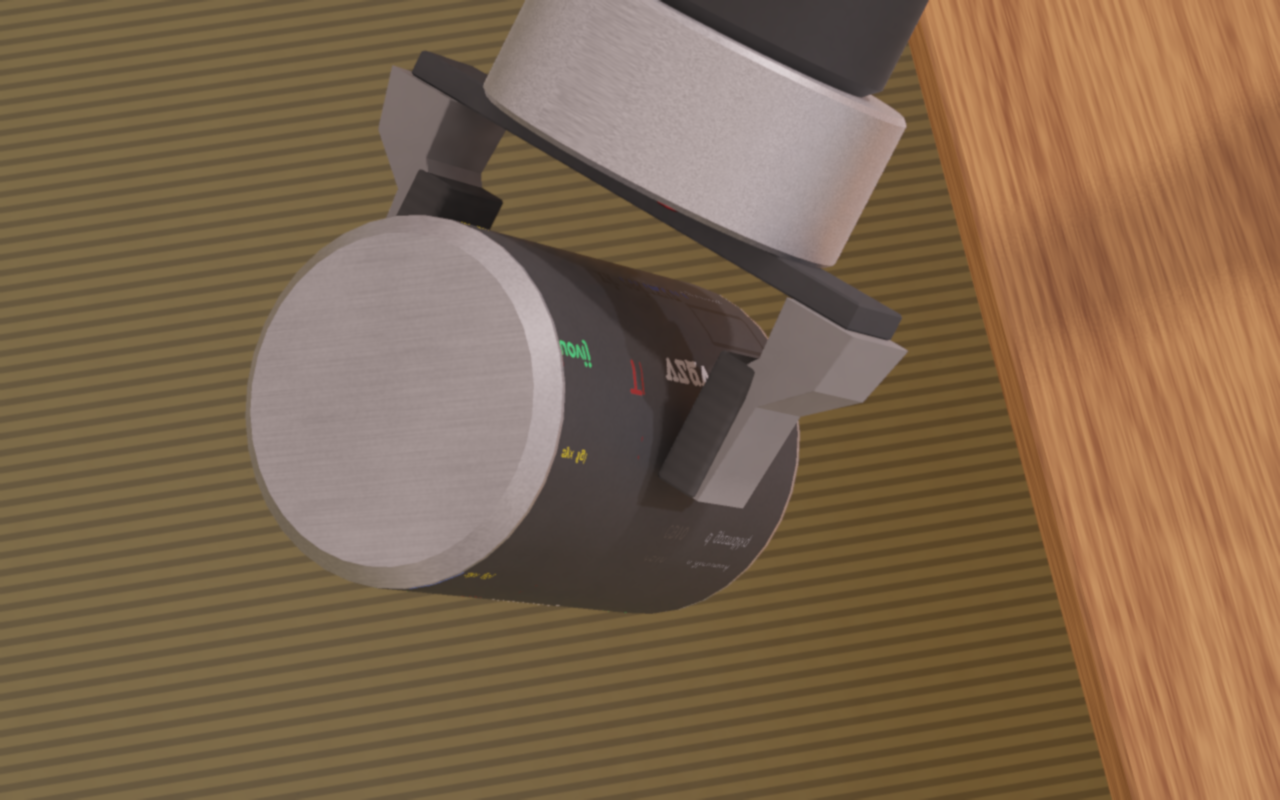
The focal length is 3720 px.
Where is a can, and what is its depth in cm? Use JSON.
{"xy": [498, 421], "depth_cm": 71.6}
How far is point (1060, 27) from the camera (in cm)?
123.8
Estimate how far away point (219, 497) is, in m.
1.916
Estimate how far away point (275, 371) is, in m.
0.742
